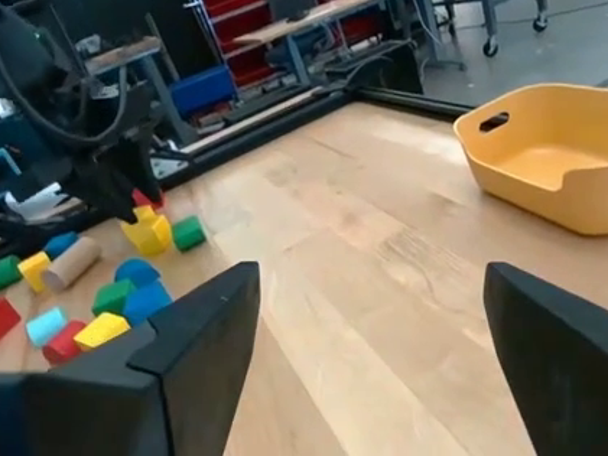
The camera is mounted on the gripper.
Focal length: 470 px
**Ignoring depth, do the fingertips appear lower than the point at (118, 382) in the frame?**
no

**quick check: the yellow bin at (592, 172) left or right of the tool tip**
right

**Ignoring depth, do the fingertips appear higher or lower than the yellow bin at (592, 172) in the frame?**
lower

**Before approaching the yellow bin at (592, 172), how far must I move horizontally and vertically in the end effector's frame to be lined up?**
147 mm right and 28 mm down

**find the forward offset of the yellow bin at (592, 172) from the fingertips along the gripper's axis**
about 170 mm

